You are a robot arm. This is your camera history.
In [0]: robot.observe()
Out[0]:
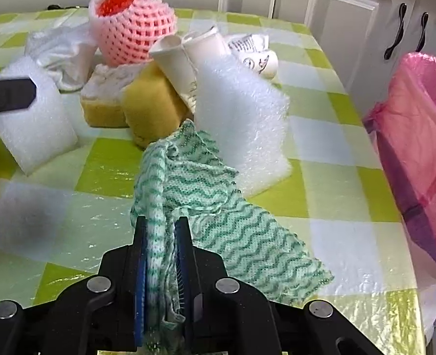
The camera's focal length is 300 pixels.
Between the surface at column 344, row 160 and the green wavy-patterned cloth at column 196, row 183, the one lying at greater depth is the surface at column 344, row 160.
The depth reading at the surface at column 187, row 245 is 10.1 cm.
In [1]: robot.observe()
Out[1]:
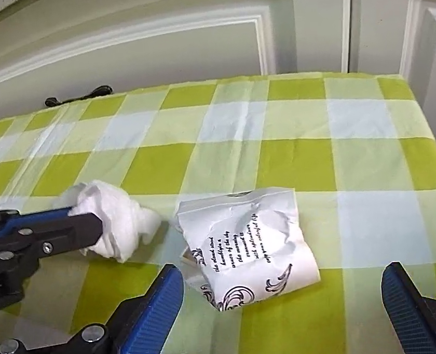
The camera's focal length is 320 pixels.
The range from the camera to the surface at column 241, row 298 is 13.3 cm.
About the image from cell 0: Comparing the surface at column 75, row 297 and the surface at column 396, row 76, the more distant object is the surface at column 396, row 76.
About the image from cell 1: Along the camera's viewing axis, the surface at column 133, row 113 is 33.4 cm out.
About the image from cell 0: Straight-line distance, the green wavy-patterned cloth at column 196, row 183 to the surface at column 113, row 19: 16.5 cm.
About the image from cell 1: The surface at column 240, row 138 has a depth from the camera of 26.5 cm.
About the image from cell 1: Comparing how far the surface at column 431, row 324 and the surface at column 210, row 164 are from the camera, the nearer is the surface at column 431, row 324.
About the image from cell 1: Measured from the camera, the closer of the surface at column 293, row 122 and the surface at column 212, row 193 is the surface at column 212, row 193.
